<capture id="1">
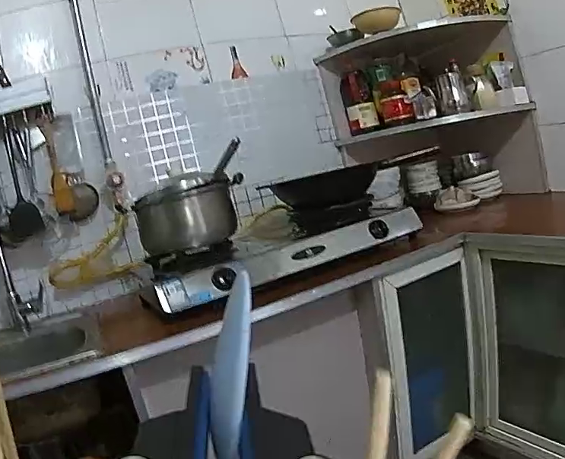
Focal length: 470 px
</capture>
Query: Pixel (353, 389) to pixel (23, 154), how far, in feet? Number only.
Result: 3.6
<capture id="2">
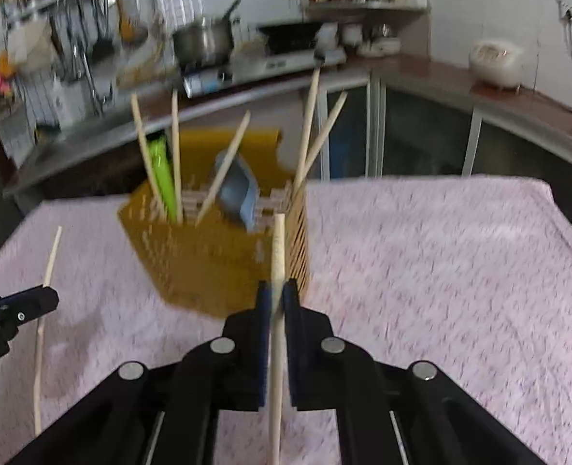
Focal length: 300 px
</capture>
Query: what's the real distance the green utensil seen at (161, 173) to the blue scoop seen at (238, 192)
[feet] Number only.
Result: 0.3
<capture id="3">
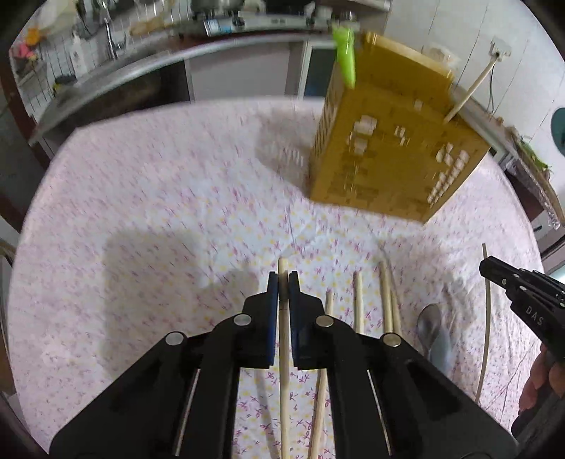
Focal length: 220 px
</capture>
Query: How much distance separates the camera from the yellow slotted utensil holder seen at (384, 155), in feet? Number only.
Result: 0.5
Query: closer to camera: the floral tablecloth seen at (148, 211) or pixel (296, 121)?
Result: floral tablecloth seen at (148, 211)
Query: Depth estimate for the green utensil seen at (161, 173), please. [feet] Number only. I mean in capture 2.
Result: 0.9
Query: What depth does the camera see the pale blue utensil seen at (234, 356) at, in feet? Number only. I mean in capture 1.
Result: 0.4
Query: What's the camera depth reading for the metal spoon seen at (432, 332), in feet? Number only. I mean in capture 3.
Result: 0.5
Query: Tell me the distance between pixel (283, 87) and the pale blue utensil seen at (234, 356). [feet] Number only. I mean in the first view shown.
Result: 5.2
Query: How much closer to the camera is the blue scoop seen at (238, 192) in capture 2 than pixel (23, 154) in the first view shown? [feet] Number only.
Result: 3.0
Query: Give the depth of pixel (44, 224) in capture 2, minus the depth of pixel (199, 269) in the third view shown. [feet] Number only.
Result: 0.9
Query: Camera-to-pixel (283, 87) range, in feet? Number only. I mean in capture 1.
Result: 5.3
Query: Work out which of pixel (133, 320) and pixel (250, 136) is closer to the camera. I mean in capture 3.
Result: pixel (133, 320)
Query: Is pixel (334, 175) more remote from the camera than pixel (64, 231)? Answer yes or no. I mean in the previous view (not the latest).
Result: Yes.
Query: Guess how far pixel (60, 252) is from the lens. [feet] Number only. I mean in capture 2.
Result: 1.2
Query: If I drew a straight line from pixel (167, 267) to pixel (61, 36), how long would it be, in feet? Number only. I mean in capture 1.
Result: 2.8
